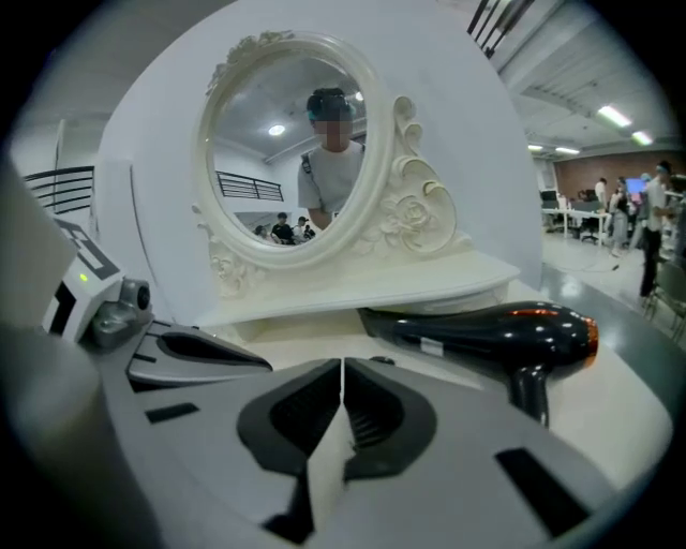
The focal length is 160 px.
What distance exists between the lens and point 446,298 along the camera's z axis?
0.652 feet

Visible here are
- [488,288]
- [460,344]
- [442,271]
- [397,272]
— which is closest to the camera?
[460,344]

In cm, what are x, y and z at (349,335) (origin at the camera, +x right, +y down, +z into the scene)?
(1.0, 11.5, 30.4)

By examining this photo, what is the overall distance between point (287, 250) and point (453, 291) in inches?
12.74

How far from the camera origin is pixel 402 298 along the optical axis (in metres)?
0.206

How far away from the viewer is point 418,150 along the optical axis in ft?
0.775

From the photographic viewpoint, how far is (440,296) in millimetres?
188

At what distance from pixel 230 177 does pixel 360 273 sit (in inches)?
209.21

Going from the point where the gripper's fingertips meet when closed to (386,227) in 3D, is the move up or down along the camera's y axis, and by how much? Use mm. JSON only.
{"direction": "up", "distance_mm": 145}

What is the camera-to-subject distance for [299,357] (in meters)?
0.284

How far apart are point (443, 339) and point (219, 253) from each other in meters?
0.548

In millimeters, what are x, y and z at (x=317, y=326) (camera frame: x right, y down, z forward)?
(-62, 117, 362)

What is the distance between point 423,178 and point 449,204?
0.067 meters

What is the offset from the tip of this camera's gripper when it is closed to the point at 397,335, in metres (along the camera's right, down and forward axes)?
(0.078, 0.027, 0.100)

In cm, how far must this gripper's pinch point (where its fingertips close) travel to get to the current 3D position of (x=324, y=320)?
27.9

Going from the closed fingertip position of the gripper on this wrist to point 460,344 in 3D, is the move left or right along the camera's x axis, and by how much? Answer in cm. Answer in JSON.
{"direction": "right", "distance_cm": 12.9}

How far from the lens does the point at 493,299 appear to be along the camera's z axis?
0.188 m

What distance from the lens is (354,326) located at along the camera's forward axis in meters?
0.324

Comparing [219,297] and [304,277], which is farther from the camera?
[219,297]

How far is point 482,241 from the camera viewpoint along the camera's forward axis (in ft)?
0.972

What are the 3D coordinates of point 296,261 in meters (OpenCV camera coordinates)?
(-0.107, -0.033, 0.350)

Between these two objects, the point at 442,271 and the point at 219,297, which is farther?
the point at 219,297

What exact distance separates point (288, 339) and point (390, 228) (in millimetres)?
324

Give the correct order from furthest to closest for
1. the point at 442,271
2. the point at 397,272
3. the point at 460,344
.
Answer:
the point at 397,272
the point at 442,271
the point at 460,344

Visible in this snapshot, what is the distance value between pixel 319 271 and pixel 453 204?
0.304m

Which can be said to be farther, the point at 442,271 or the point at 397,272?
the point at 397,272

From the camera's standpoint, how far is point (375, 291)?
0.797 feet
